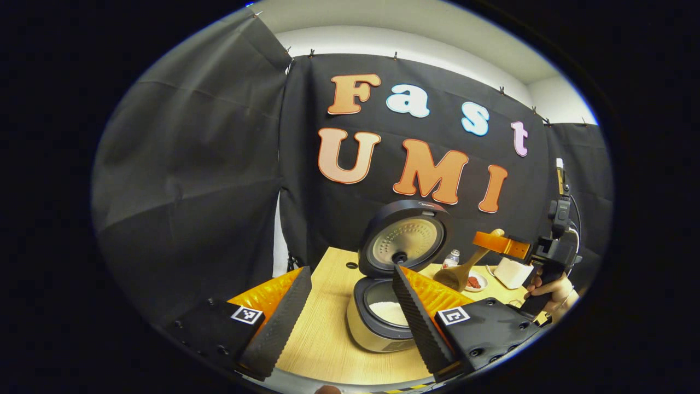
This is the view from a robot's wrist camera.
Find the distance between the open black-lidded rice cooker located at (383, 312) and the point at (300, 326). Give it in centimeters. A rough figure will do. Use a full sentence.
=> The 3D distance between the open black-lidded rice cooker located at (383, 312) and the point at (300, 326) comes to 25 cm.
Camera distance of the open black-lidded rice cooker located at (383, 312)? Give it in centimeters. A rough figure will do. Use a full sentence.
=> Judging by eye, the open black-lidded rice cooker located at (383, 312) is 40 cm from the camera.
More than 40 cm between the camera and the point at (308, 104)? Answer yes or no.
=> yes
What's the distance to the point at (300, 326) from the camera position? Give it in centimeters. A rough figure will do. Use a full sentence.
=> The distance from the camera to the point at (300, 326) is 36 cm.
